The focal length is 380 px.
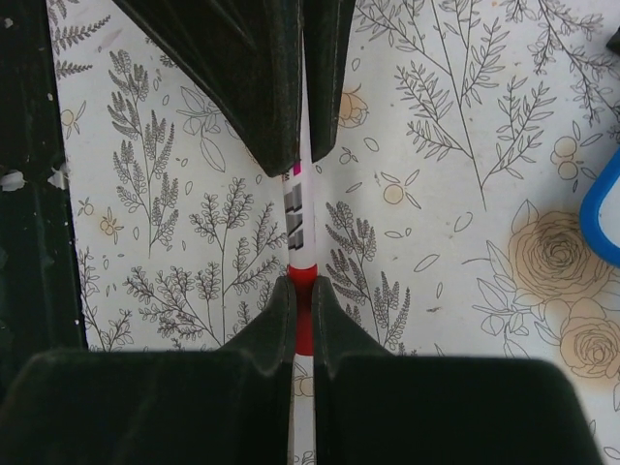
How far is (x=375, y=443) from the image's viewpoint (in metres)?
0.032

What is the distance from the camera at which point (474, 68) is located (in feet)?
0.564

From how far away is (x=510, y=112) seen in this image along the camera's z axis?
169mm

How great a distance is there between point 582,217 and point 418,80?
3.56 inches

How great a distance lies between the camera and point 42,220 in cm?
20.8

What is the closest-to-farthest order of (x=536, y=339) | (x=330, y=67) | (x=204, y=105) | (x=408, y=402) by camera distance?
(x=408, y=402) < (x=330, y=67) < (x=536, y=339) < (x=204, y=105)

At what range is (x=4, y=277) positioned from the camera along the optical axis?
8.25 inches

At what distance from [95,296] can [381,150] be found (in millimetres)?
164

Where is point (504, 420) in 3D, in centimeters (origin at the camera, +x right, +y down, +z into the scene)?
(1.6, 1.6, 3.2)

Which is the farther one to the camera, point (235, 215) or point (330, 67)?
point (235, 215)

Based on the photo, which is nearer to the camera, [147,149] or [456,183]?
[456,183]

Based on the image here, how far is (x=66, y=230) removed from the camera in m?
0.206

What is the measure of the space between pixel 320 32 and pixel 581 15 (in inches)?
5.38

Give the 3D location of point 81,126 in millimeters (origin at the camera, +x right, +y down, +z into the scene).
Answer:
(-123, -59, 202)

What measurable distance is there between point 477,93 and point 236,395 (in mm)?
179

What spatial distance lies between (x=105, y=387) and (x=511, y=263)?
0.172 metres

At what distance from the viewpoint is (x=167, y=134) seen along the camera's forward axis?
7.66 inches

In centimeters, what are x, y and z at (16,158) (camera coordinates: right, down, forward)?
(-16.4, -4.4, 21.1)

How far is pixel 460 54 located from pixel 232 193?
12.5 centimetres

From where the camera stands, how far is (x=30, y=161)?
0.688 ft

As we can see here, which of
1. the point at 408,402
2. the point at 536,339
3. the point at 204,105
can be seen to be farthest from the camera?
the point at 204,105

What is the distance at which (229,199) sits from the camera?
0.189 m

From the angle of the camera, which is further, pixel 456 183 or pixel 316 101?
pixel 456 183
